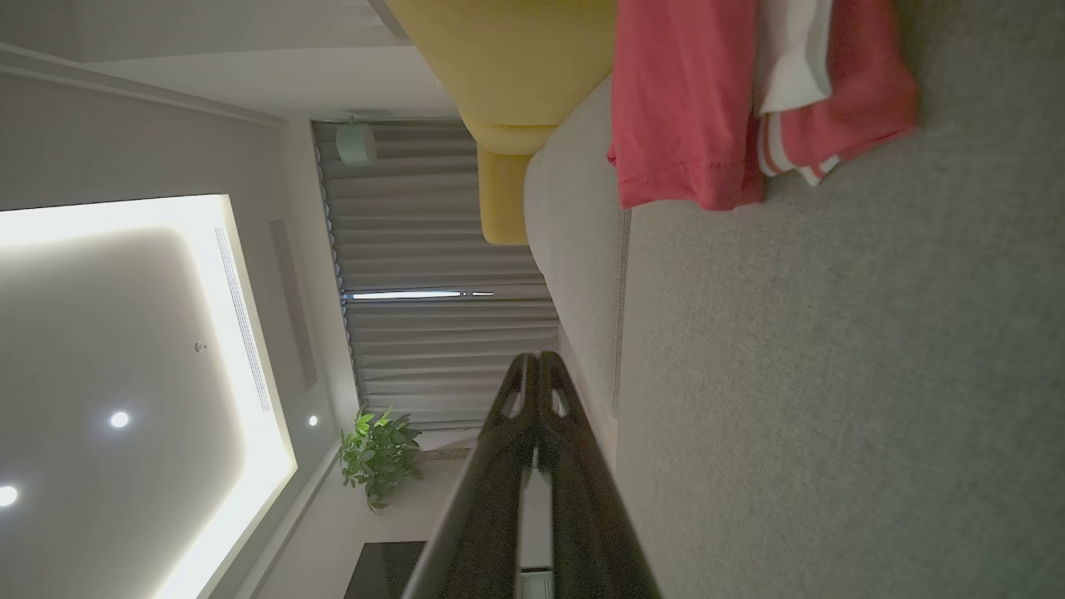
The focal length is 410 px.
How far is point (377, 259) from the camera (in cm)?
372.0
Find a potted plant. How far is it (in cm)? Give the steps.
Pixel: (378, 446)
Edge pixels: (379, 418), (383, 507)
Span in pixels = sqrt((383 - 379)^2 + (507 - 418)^2) = 89 px
Real span ≈ 72.7 cm
Distance = focal length * real span / span in pixels = 410 * 72.7 / 89 = 334.9 cm
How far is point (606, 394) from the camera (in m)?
0.66
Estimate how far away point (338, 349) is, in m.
3.93
